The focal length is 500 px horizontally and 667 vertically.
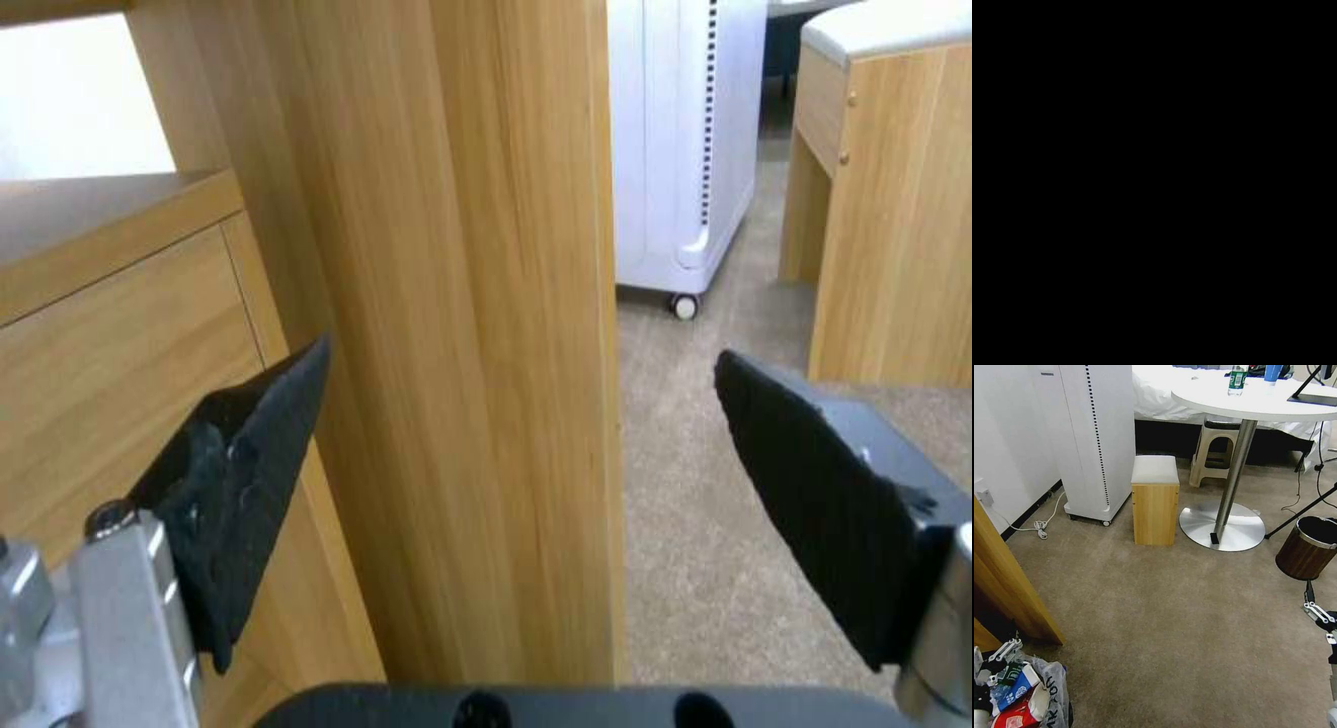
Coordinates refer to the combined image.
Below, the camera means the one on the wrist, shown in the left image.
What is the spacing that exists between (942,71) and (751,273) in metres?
0.554

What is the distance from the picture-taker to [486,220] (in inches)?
11.46

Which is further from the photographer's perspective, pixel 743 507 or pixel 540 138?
pixel 743 507

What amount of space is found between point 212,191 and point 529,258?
0.170m

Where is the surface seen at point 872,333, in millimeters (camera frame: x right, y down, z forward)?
(640, -39, 802)

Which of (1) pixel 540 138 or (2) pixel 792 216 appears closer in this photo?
(1) pixel 540 138

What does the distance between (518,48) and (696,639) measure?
52.4 cm

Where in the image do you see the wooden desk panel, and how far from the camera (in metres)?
(475, 305), 0.317 metres

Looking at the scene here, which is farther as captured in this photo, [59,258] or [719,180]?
[719,180]

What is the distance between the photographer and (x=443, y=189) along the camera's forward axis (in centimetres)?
29.9

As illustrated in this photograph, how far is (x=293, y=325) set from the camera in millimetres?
431

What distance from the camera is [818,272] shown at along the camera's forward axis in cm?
109.2

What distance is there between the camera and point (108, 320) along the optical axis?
0.220 metres

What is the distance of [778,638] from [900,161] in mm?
554

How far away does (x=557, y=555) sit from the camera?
36.0 centimetres

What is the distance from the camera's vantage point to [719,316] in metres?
1.075

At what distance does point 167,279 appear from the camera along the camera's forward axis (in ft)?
0.782

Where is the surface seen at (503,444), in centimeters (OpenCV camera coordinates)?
(1.4, 4.1, 34.9)
